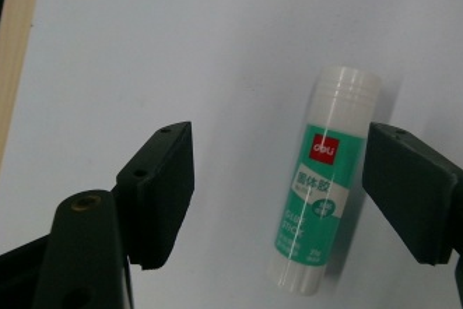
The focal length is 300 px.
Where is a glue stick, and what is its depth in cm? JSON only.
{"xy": [347, 87], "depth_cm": 11.9}
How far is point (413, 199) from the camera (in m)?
0.083
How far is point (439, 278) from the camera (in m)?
0.126
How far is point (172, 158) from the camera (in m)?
0.085
